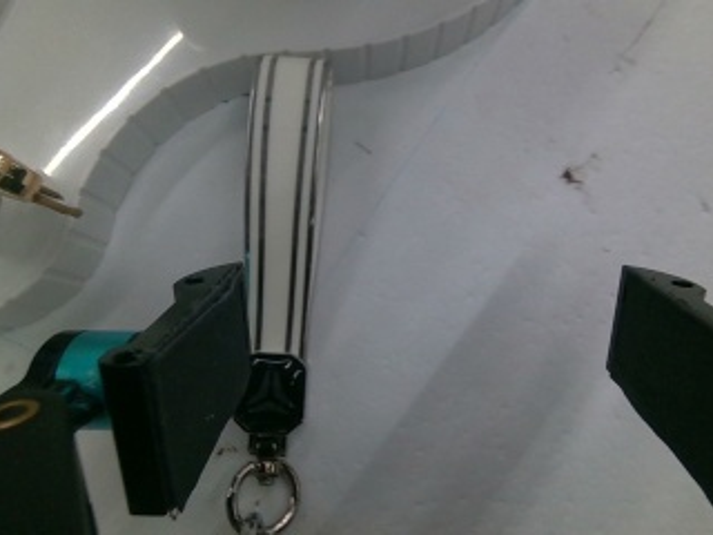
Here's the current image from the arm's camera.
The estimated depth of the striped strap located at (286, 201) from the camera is 11cm.
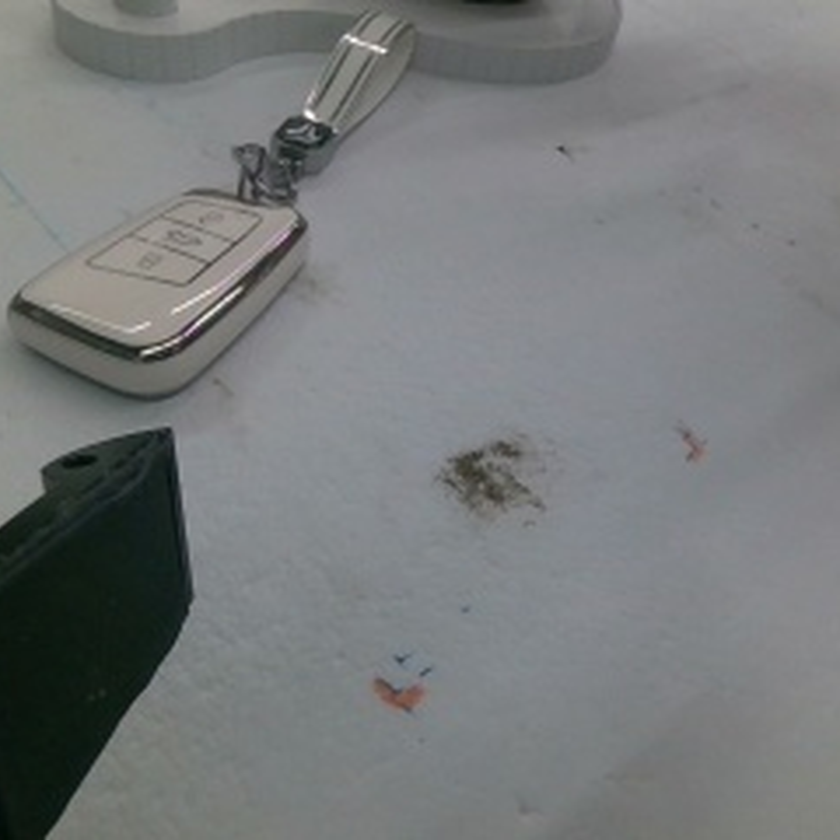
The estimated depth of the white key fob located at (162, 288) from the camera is 17cm.
